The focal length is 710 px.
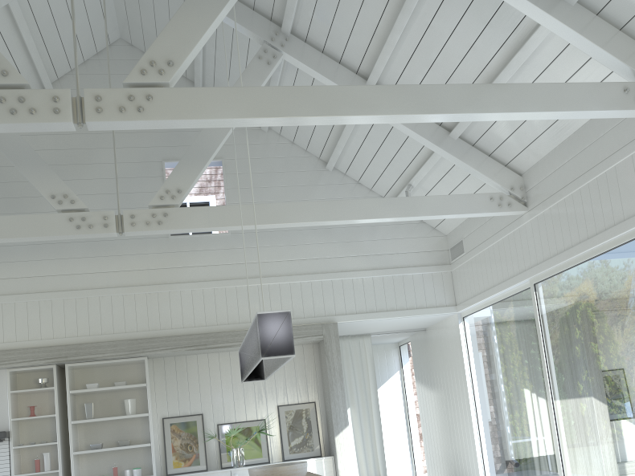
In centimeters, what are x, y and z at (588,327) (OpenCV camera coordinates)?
(244, 81, 625)

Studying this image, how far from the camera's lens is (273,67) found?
283 inches

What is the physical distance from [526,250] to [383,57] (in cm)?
242

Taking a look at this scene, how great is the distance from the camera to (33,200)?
874cm

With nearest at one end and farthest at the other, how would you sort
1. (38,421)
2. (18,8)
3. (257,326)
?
(257,326) < (18,8) < (38,421)

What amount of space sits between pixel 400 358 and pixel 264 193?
4.43 m

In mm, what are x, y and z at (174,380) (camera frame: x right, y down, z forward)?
(-1792, 1774, 8761)

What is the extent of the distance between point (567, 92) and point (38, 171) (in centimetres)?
451

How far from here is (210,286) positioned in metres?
8.80

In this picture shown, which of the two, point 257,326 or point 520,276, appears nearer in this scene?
point 257,326

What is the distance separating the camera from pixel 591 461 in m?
6.24

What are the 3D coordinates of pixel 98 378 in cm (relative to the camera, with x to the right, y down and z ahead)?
(-272, 175, 876)

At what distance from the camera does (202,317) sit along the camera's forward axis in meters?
8.69

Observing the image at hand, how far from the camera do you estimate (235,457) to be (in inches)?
329

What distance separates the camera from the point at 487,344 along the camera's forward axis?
8521 millimetres

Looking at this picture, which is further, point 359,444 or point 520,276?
point 359,444

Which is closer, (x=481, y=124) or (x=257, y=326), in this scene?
(x=257, y=326)

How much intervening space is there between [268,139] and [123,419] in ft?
13.1

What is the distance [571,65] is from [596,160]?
85 centimetres

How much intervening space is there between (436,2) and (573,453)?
426 cm

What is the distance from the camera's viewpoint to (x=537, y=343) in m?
7.29

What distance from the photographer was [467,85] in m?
4.81

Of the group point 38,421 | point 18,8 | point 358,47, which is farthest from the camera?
point 38,421
